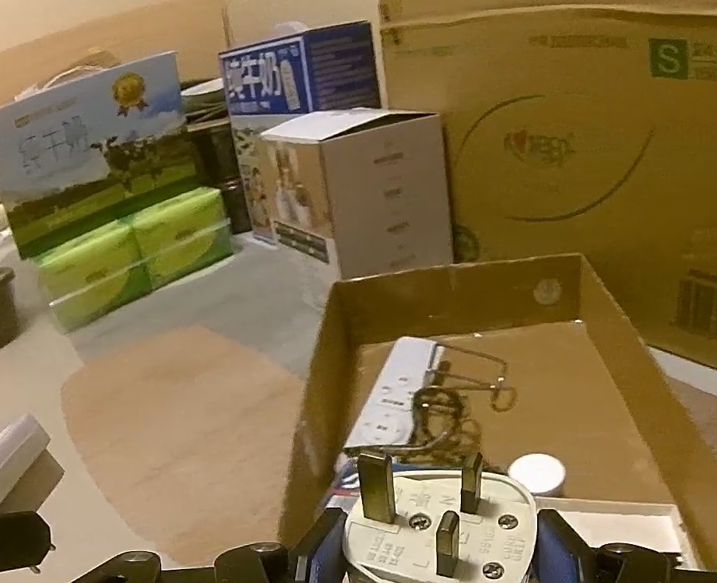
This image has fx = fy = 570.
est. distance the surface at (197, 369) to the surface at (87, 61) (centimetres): 141.7
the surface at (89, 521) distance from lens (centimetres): 36.1
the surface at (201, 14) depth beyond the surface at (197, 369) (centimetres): 131.3
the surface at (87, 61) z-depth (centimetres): 151.2
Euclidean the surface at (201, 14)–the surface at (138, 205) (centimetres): 141.7
